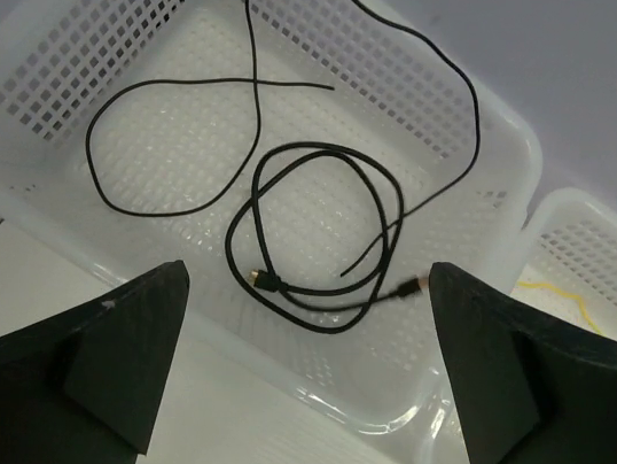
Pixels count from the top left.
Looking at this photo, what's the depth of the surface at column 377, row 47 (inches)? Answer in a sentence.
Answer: The estimated depth of the surface at column 377, row 47 from the camera is 13.4 inches.
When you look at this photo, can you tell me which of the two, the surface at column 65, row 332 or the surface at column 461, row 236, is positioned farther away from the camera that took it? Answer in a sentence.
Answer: Ranking the surface at column 65, row 332 and the surface at column 461, row 236 by depth, the farther comes out as the surface at column 461, row 236.
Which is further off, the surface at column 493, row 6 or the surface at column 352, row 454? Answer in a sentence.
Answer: Depth comparison of the surface at column 493, row 6 and the surface at column 352, row 454: the farther is the surface at column 352, row 454.
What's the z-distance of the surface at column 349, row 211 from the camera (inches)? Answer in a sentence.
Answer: The distance from the camera to the surface at column 349, row 211 comes out to 15.9 inches.
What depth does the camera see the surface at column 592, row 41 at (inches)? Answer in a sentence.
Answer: The camera sees the surface at column 592, row 41 at a depth of 9.8 inches.
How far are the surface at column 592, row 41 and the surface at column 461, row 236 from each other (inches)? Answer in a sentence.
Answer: The real-world distance between the surface at column 592, row 41 and the surface at column 461, row 236 is approximately 6.4 inches.
